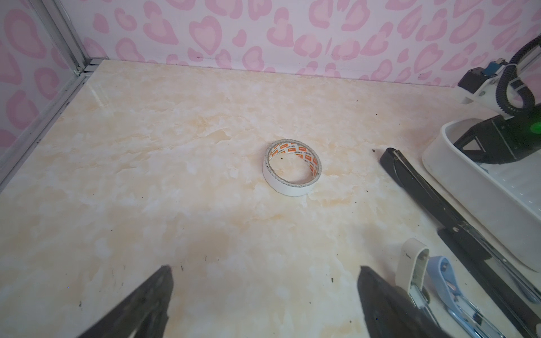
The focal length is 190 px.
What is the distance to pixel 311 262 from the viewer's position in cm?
23.7

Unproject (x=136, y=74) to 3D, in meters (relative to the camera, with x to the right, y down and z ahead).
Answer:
(-0.277, -0.193, 0.414)

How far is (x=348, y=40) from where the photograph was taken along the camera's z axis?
486 mm

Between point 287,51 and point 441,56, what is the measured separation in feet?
1.478

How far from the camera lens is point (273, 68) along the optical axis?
52.0 cm

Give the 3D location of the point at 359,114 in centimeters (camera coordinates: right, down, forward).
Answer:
(22.0, -11.6, 43.3)

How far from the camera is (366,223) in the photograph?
27.9 centimetres

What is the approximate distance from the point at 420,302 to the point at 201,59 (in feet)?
1.923

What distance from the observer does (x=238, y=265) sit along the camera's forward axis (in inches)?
8.86

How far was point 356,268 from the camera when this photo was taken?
9.48 inches

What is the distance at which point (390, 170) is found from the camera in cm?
33.5

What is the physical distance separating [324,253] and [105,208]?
287mm

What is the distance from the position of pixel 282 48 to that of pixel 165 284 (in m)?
0.528

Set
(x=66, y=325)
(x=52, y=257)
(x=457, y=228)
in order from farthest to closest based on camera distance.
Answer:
(x=457, y=228) > (x=52, y=257) > (x=66, y=325)

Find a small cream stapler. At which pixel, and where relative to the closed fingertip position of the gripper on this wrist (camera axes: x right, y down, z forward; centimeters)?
[410, 263], offset (15.6, 4.3, 10.5)

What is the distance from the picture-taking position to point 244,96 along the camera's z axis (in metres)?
0.417

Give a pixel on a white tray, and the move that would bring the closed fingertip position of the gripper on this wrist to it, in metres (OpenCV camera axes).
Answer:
(468, 187), offset (0.324, -0.023, 0.203)

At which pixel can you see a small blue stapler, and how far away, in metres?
[444,281], 0.209 metres

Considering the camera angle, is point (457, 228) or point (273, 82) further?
point (273, 82)

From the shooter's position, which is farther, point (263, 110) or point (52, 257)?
point (263, 110)

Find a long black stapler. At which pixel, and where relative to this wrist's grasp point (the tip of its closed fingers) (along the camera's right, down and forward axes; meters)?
(433, 198), offset (0.258, -0.008, 0.192)
